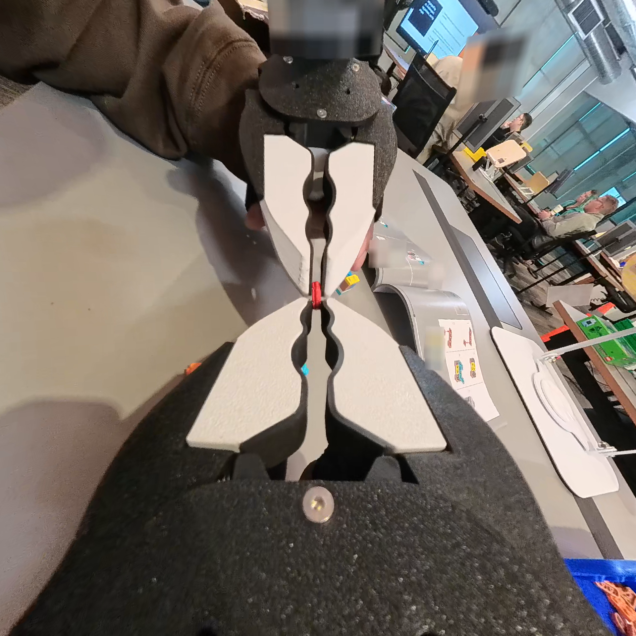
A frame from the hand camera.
> Is pixel (621, 324) nearer to the point the photo was taken from than pixel (608, 356)? (Y/N)
N.
> How far is pixel (109, 76) from me, looking through this camera?
21.1 cm.
> the depth at pixel (48, 380)?
12.5 cm.
